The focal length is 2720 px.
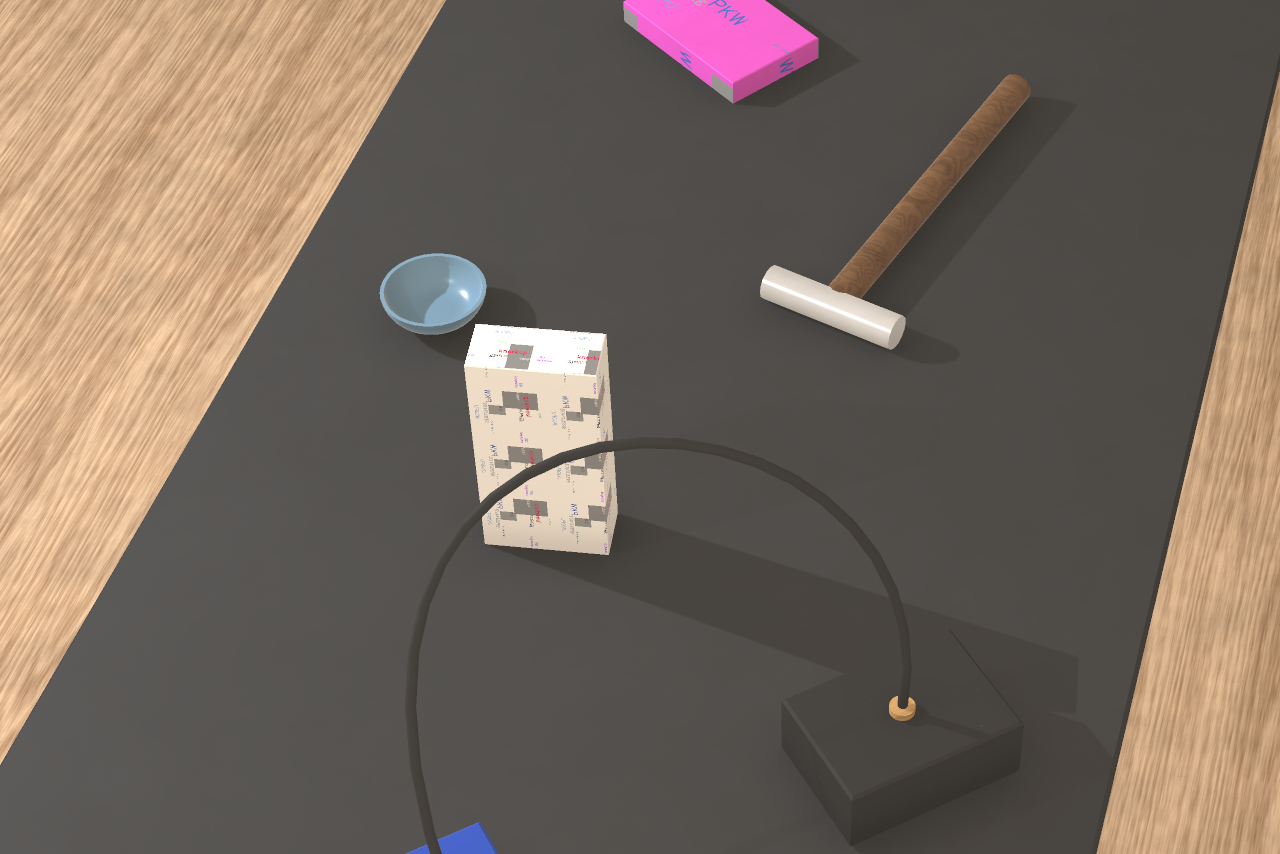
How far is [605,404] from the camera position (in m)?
1.815

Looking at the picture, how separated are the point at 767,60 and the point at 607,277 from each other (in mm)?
268

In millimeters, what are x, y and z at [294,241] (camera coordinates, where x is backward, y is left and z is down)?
(-3481, 442, -237)

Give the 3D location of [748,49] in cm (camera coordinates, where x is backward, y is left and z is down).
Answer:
(-224.3, -8.9, -31.1)

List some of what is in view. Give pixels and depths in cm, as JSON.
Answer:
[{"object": "hammer", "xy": [895, 232], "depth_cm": 207.7}, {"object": "box", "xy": [725, 40], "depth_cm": 225.2}]

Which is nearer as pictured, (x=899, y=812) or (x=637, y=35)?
(x=899, y=812)

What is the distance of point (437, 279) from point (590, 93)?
10.15 inches

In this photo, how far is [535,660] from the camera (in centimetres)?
182.8

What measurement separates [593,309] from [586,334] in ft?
0.900

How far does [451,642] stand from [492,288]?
351mm

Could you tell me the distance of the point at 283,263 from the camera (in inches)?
135.93

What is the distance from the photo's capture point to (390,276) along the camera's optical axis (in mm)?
2061

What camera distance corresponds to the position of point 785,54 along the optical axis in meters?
2.236

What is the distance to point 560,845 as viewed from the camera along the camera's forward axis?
172.2 centimetres

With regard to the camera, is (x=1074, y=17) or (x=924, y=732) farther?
(x=1074, y=17)

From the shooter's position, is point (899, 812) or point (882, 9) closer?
point (899, 812)

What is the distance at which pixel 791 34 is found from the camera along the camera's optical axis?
225.5cm

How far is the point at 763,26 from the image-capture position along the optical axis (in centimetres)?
226.3
